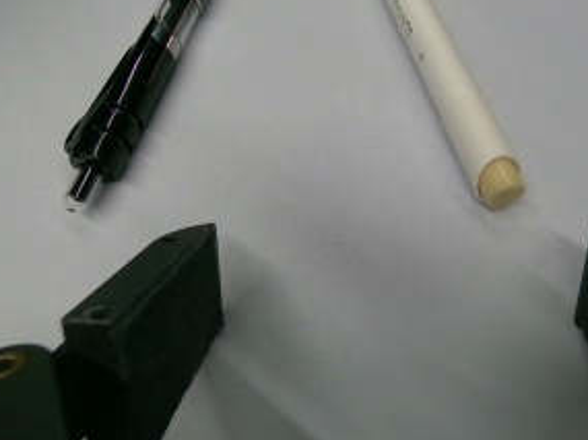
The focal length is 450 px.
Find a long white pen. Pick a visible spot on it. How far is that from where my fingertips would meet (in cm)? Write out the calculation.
Where the fingertips would meet: at (389, 240), depth ~ 11.2 cm
Long white pen: at (448, 85), depth ~ 12.2 cm
Forward = object depth - fingertip depth = 12.2 - 11.2 = 1.0 cm
Right of the fingertips ~ 1.7 cm
Down from the fingertips ~ -4.2 cm
Total distance = sqrt(forward**2 + right**2 + down**2) = sqrt(1.0**2 + 1.7**2 + (-4.2)**2) = 4.6 cm
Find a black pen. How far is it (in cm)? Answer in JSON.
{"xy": [139, 77], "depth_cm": 12.5}
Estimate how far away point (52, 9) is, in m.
0.15
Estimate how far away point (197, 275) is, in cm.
7.6
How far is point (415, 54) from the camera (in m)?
0.13
